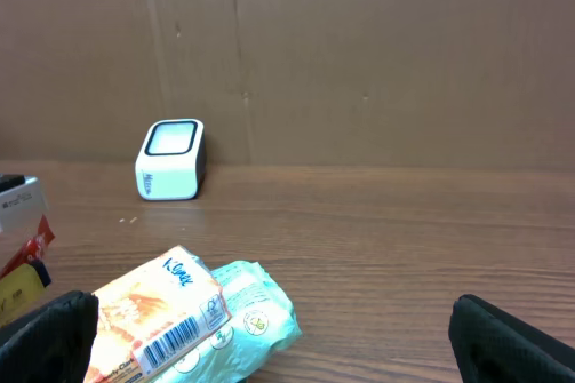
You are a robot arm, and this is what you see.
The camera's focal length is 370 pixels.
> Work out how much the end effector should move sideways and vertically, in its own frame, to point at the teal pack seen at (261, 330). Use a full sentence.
To line the gripper up with the teal pack seen at (261, 330) in its own frame, it should move 0.7 centimetres left and 7.8 centimetres down.
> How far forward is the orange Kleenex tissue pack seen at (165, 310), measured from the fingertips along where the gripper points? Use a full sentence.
Along the gripper's pointing direction, the orange Kleenex tissue pack seen at (165, 310) lies ahead of the fingertips by 6.2 centimetres.
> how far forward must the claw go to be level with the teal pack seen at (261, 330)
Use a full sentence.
The along-axis distance from the fingertips to the teal pack seen at (261, 330) works out to 6.6 centimetres.
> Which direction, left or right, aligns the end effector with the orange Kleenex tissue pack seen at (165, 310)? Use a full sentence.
From the hand's current position, the orange Kleenex tissue pack seen at (165, 310) is to the left.
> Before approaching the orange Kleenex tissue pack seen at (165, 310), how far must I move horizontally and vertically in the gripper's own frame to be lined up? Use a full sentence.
The sideways and vertical offset from the gripper's axis to the orange Kleenex tissue pack seen at (165, 310) is 5.3 centimetres left and 6.1 centimetres down.
